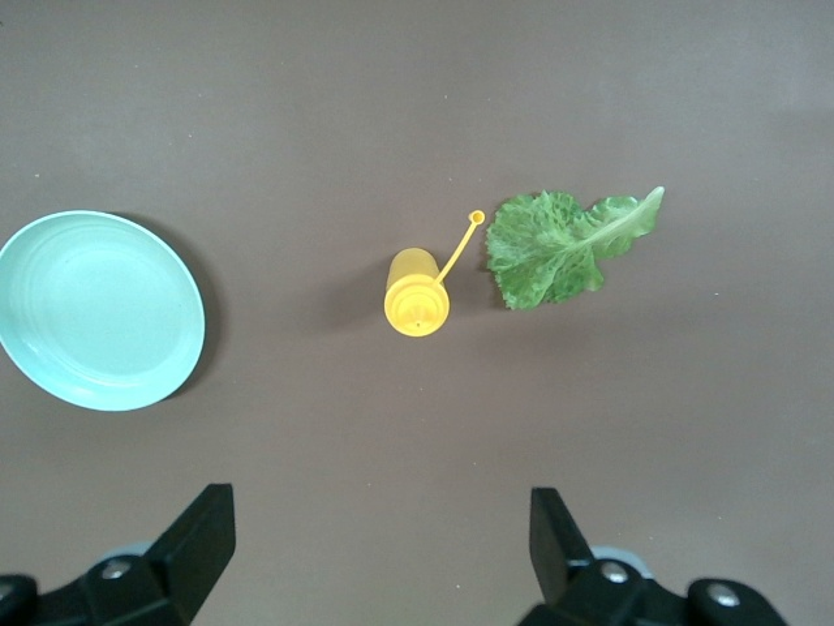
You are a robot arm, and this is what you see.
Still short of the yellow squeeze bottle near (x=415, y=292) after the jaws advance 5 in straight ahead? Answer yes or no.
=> Yes.
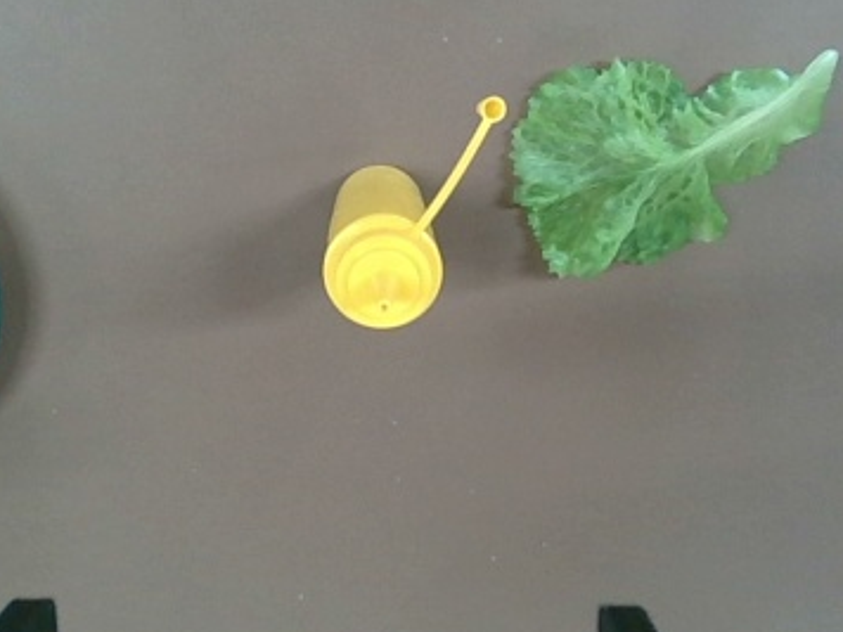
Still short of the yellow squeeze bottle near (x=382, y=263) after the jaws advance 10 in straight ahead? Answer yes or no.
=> No.
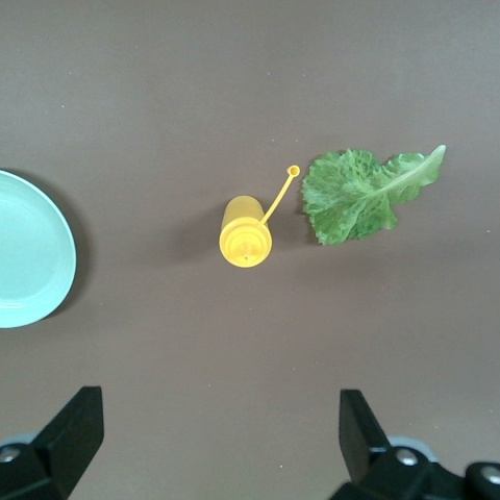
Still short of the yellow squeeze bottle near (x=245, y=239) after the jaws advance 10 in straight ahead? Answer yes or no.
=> No.
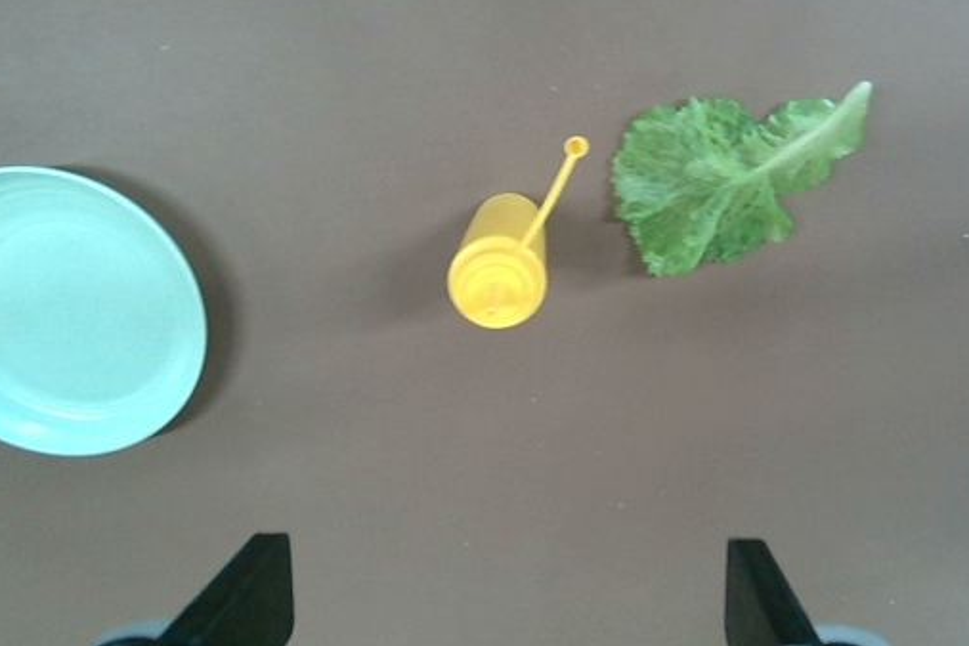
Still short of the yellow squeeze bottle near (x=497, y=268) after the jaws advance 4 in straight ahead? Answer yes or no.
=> Yes.
